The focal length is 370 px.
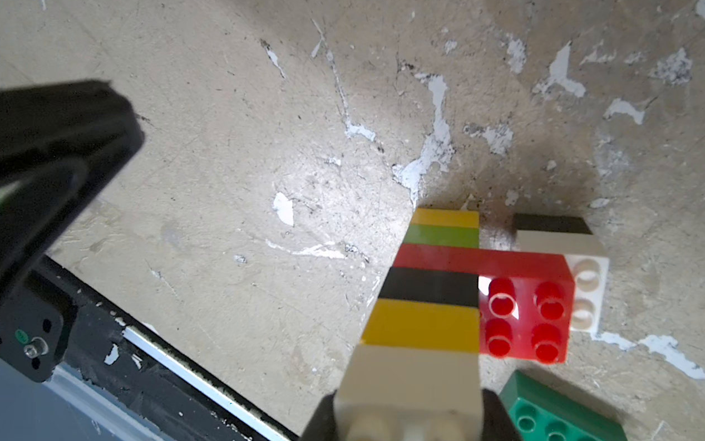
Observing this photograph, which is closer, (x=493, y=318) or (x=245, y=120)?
(x=493, y=318)

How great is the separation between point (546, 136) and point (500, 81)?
0.102 ft

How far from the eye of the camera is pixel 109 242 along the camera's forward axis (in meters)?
0.259

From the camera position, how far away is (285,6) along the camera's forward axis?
0.178 meters

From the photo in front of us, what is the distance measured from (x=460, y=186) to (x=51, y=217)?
0.482 ft

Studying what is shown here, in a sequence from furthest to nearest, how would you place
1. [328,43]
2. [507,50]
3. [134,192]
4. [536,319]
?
[134,192] > [328,43] > [507,50] > [536,319]

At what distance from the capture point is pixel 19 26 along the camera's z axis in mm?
228

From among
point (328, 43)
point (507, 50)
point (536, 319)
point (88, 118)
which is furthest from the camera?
point (328, 43)

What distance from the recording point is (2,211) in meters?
0.083

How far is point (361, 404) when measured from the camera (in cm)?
8.3

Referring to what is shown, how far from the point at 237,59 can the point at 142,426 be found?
0.819 feet

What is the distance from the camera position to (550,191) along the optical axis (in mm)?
165

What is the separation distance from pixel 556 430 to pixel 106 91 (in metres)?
0.215

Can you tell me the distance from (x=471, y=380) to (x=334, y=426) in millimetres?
32

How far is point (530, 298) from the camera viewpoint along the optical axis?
0.125 meters

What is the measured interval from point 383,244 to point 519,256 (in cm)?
8.1

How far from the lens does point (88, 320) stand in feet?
0.933

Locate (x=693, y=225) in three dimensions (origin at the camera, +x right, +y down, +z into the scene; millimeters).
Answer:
(153, 2, 149)

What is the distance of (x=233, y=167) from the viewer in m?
0.214

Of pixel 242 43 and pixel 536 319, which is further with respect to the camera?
pixel 242 43

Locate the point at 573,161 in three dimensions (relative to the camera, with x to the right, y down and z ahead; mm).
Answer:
(101, -25, 157)

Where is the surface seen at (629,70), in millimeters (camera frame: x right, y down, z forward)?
(116, -58, 140)

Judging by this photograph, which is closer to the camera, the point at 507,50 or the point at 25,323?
the point at 507,50
